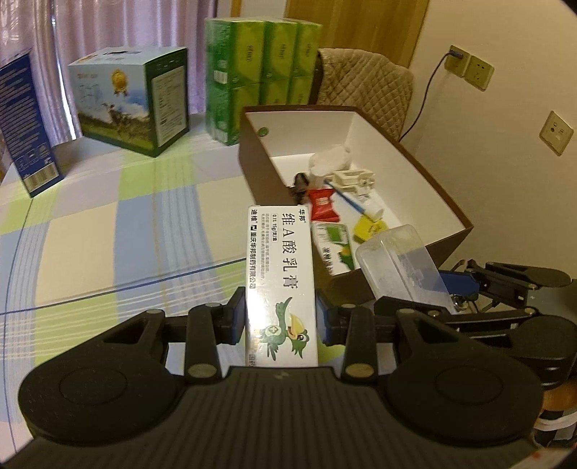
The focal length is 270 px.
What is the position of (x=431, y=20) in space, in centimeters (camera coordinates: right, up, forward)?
(50.3, 70.5, 59.5)

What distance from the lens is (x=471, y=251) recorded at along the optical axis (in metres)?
0.755

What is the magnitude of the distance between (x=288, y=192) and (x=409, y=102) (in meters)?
0.810

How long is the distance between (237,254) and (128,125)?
35.4 centimetres

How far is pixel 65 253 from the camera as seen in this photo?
32.1 cm

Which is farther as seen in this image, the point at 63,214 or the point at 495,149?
the point at 495,149

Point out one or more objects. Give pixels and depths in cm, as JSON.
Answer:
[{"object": "ointment carton", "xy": [280, 274], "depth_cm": 14.7}, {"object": "tablecloth", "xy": [108, 231], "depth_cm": 36.4}]

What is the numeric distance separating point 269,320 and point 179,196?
0.358 meters

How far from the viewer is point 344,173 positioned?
47.8 centimetres

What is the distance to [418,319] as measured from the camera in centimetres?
8.4

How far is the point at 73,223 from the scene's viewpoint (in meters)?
0.358

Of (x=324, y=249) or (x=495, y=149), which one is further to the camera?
(x=495, y=149)

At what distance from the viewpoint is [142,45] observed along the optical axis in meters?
0.995

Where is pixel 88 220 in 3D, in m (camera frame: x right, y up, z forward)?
(-0.326, 0.015, 0.369)

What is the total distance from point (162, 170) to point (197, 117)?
22.2 cm

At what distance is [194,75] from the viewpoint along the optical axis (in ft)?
3.704

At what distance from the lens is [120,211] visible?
39.3 centimetres

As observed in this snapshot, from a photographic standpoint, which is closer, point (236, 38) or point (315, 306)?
point (315, 306)
